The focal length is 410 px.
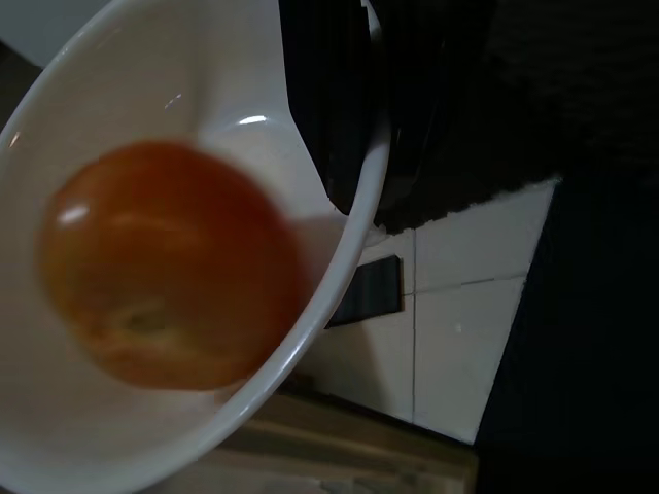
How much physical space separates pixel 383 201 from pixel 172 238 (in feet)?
0.161

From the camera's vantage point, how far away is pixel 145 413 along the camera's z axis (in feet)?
0.359

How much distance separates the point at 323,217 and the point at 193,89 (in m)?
0.078

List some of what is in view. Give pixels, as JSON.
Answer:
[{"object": "fruit", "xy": [170, 268]}]

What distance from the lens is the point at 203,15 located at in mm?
131

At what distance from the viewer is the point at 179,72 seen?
14.6 cm

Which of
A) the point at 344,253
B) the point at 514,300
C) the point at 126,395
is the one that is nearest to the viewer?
the point at 344,253

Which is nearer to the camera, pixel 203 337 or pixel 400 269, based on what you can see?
pixel 203 337

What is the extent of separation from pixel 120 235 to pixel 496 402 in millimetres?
761

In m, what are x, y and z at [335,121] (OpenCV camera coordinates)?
(0.001, -0.023, 0.071)

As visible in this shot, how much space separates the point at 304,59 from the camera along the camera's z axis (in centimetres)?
6.6

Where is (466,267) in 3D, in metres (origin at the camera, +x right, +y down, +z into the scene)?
(0.296, 0.025, 0.870)

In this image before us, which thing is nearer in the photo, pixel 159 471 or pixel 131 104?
pixel 159 471

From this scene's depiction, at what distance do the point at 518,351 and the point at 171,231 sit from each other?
0.761 m

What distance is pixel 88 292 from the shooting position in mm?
94

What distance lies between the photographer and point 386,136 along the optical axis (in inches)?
2.89

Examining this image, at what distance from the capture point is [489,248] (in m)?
0.855

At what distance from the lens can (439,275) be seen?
2.949 feet
